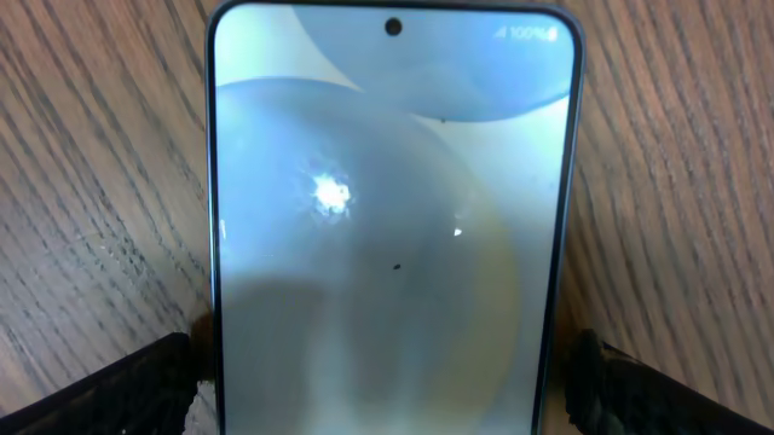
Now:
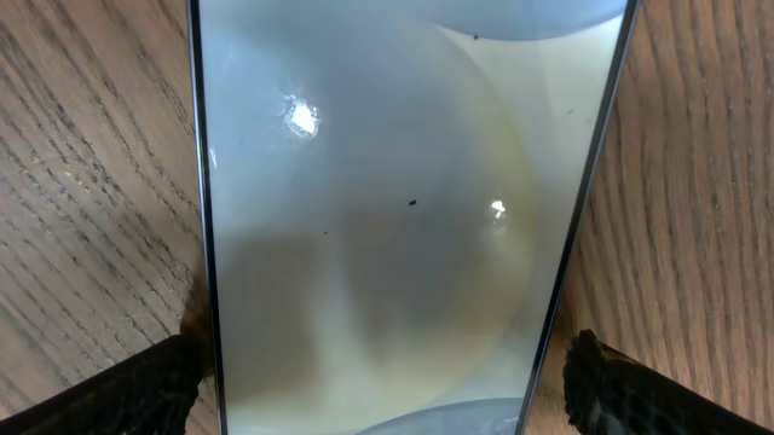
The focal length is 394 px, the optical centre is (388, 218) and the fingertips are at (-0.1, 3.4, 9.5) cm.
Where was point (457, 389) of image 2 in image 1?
out of view
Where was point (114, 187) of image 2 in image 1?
[139, 258]
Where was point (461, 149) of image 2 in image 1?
[439, 215]
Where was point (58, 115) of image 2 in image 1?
[100, 198]
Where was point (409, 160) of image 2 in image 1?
[393, 225]
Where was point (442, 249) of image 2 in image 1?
[428, 306]
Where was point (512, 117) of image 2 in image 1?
[482, 185]
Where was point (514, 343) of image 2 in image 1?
[510, 404]
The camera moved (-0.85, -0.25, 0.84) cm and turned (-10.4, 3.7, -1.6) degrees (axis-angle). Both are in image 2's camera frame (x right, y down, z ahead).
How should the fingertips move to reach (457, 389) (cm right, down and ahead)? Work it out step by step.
In image 1: out of view, so can't triangulate
Estimated depth: about 9.4 cm
Right of the camera = (x - centre x) * depth / focal length = (457 - 388) * 9.4 / 394 = 1.6 cm
Down from the camera = (y - centre y) * depth / focal length = (389 - 218) * 9.4 / 394 = 4.1 cm
Offset = (right, down, depth) - fingertips = (1.6, 4.1, 9.4) - (-0.1, 3.4, 9.5) = (1.7, 0.7, -0.1) cm
Between the fingers? yes
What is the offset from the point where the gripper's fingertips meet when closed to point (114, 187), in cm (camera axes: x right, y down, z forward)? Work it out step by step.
In image 1: (139, 258)
Lens distortion: small
With the camera's turn undone = (139, 258) rotated by (10.4, -3.7, 1.6) degrees = (102, 179)
Shift in x = 102 - 114 = -12 px
Pixels from centre = 102 - 388 = -286 px
Depth = (focal length * move right - pixels from centre * move ahead) / shift = (394 * (-0.85) - (-286) * 0.84) / (-12) = (-334.9 - (-240.24)) / (-12) = -94.66 / (-12) = 7.9 cm
Right of the camera = (x - centre x) * depth / focal length = (114 - 388) * 7.9 / 394 = -5.5 cm
Down from the camera = (y - centre y) * depth / focal length = (187 - 218) * 7.9 / 394 = -0.6 cm
Offset = (right, down, depth) - fingertips = (-5.5, -0.6, 7.9) - (-0.1, 3.4, 9.5) = (-5.4, -4.0, -1.6) cm
Between the fingers? no
